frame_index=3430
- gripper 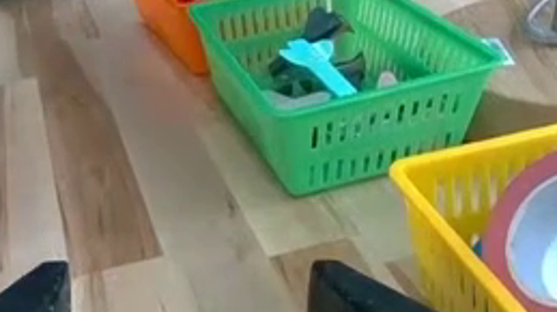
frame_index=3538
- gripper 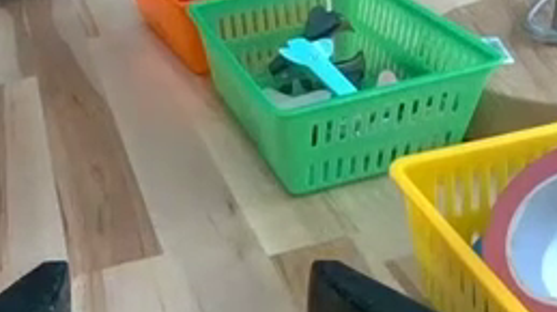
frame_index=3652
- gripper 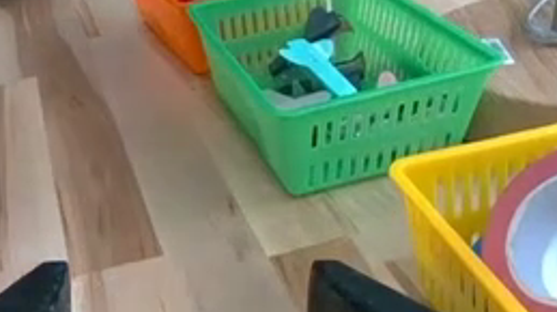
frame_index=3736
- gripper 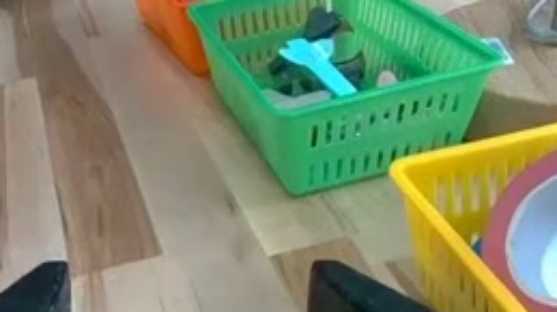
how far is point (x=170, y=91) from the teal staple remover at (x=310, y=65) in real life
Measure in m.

0.110

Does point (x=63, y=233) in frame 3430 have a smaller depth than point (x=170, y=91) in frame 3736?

yes

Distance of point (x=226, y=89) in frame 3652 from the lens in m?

0.401

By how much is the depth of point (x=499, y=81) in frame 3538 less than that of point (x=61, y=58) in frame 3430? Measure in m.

0.137

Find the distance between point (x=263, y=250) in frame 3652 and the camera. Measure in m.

0.322

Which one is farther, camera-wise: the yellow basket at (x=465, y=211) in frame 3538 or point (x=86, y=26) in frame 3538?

point (x=86, y=26) in frame 3538

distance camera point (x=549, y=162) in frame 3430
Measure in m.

0.242

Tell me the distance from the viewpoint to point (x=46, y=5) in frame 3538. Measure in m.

0.604

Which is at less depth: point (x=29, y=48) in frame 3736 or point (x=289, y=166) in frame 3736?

point (x=289, y=166) in frame 3736

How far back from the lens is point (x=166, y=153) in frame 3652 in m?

0.393

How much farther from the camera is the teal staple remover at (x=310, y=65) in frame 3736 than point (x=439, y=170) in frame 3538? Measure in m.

0.109

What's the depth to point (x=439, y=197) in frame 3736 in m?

0.283

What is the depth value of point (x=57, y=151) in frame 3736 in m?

0.400

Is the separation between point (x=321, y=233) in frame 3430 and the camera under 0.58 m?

yes

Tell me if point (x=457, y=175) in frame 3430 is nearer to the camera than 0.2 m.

no

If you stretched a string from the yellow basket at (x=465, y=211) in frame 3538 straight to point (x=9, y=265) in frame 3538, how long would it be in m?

0.202

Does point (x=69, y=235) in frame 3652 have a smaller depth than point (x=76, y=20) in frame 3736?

yes

